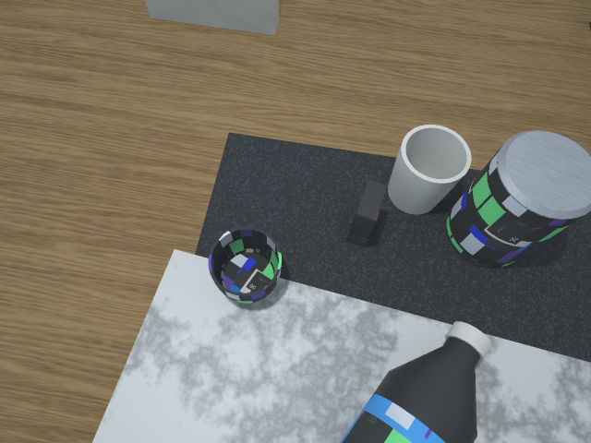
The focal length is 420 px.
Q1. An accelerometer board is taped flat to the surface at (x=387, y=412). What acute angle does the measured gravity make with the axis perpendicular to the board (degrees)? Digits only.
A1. 46

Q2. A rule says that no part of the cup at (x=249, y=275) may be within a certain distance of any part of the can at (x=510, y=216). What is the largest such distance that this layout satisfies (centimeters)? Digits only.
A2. 15.9

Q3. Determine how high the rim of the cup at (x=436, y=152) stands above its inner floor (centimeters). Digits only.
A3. 6.4

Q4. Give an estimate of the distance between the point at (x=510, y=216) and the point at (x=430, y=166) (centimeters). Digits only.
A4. 11.4

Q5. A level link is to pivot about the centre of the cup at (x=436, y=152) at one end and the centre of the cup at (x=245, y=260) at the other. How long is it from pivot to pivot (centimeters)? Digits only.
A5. 18.0

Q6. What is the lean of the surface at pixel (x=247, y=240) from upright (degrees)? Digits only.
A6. 6

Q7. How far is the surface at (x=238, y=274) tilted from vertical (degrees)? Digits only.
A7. 90

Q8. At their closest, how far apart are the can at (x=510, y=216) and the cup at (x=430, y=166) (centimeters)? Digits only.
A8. 0.9

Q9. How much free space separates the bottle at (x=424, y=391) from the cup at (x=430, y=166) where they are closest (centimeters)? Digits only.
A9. 10.6

